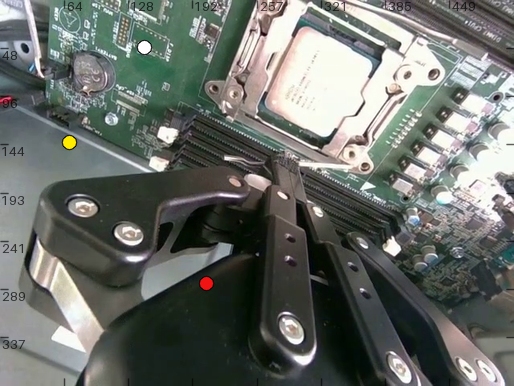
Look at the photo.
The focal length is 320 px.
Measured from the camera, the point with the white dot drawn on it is 16.9 cm away.
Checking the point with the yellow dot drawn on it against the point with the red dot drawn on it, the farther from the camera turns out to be the point with the yellow dot drawn on it.
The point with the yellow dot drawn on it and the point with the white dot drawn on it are 7.5 cm apart.
